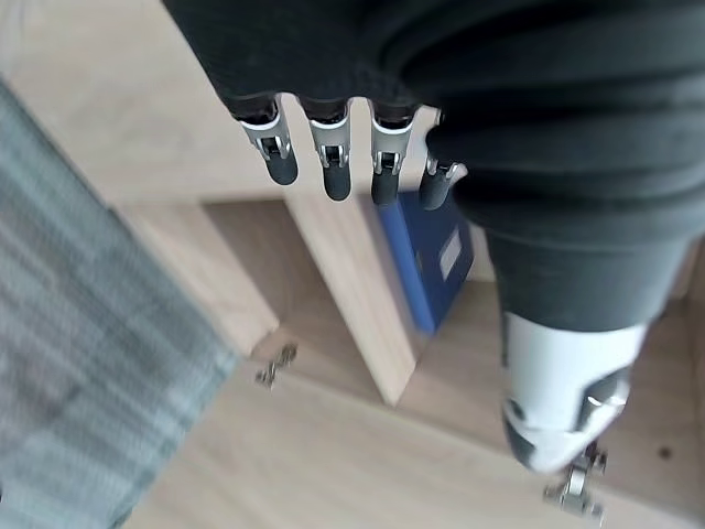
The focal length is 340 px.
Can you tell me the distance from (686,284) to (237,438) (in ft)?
2.500

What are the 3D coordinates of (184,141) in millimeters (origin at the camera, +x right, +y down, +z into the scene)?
(-171, -138, 338)

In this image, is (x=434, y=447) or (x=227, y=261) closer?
(x=434, y=447)

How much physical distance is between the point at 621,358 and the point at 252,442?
633 millimetres

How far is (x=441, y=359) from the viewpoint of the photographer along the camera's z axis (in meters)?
0.552

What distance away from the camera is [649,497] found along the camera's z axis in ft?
1.158

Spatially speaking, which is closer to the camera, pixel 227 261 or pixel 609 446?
pixel 609 446

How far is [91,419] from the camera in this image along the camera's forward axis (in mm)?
589

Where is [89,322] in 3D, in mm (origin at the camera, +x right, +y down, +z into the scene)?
(-450, 65, 577)

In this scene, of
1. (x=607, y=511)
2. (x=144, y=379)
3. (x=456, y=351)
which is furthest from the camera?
(x=144, y=379)

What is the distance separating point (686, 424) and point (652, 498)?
0.098m

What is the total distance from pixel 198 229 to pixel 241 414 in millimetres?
354

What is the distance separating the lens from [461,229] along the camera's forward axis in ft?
1.978

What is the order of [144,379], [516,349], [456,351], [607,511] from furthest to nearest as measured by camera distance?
1. [144,379]
2. [456,351]
3. [607,511]
4. [516,349]

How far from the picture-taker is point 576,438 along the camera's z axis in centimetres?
7.9

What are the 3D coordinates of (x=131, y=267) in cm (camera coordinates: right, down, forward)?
(-40.8, -2.9, 62.1)

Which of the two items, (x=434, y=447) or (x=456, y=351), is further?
(x=456, y=351)

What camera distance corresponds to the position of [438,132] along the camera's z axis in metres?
0.063

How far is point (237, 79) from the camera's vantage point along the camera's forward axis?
7.9 cm

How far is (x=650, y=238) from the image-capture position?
1.98 inches

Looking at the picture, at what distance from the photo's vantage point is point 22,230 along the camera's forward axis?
49.9 centimetres

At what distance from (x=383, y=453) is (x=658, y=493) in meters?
0.308

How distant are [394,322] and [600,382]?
1.475 feet
